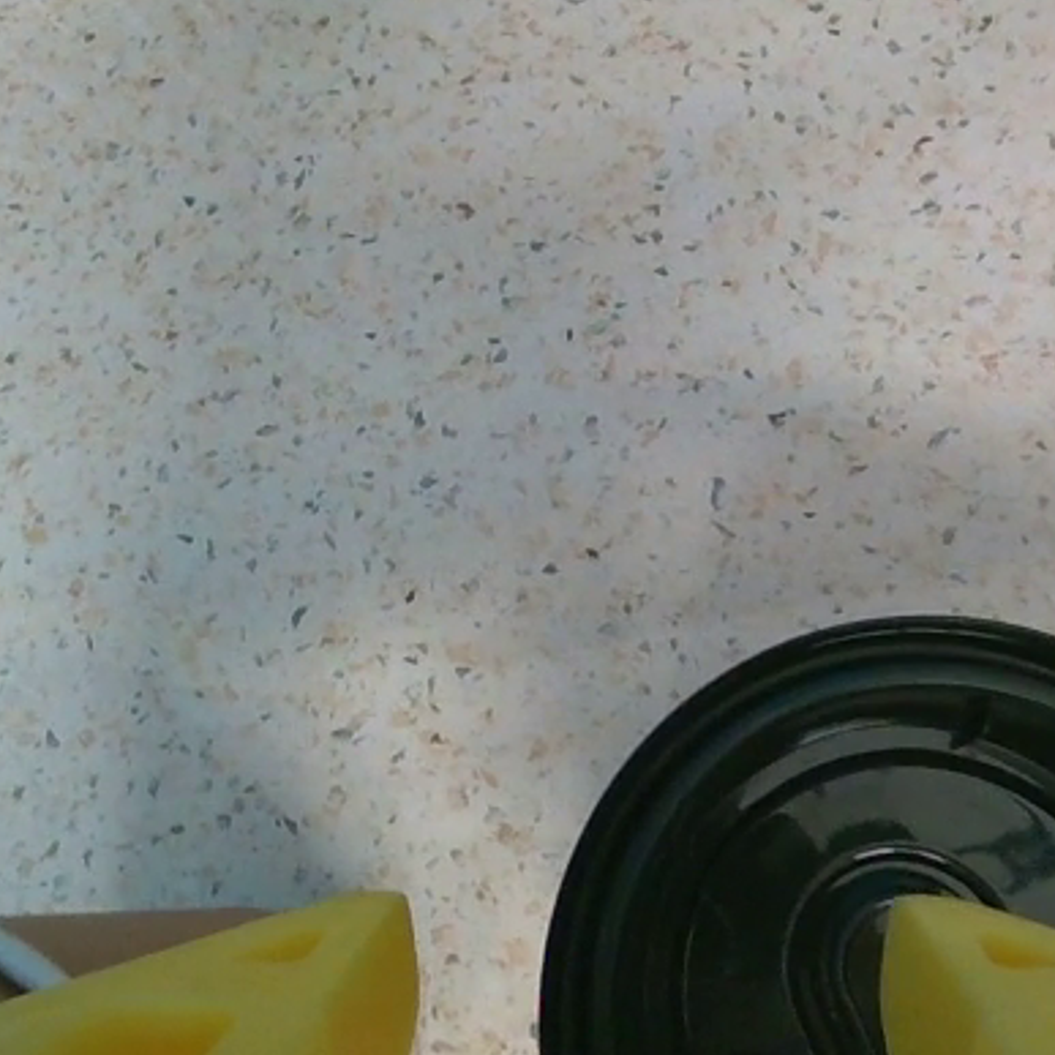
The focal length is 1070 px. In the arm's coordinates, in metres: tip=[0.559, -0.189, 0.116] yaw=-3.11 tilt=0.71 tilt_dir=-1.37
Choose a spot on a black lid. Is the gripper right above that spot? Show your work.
Black lid: pixel (865, 764)
Spot straight below the gripper: (691, 908)
Gap right in the image: about 0.022 m
Gap up in the image: about 0.017 m
Image right, in the arm's axes = (cos(yaw), sin(yaw)) = (cos(-3.11), sin(-3.11)) = (-1.000, -0.032)
Image up, in the arm's axes = (-sin(yaw), cos(yaw)) = (0.032, -1.000)
Move = gap right * image right + gap up * image up = 0.022 * (-1.000, -0.032) + 0.017 * (0.032, -1.000) = (-0.021, -0.018) m
Goal = tip + move = (0.559, -0.189) + (-0.021, -0.018) = (0.538, -0.207) m
Distance to move = sqrt((-0.021)^2 + (-0.018)^2) = 0.028 m
Lined up (within 0.02 m)? 0.028 >= 0.02, so no
